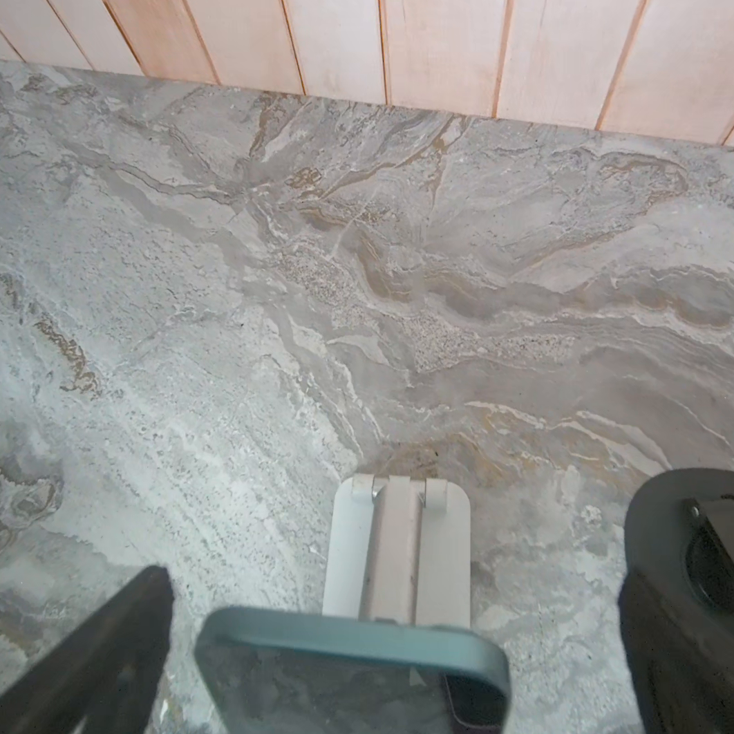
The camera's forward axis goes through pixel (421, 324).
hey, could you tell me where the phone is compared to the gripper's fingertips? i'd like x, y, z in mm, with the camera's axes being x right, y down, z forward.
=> (-17, 23, 8)
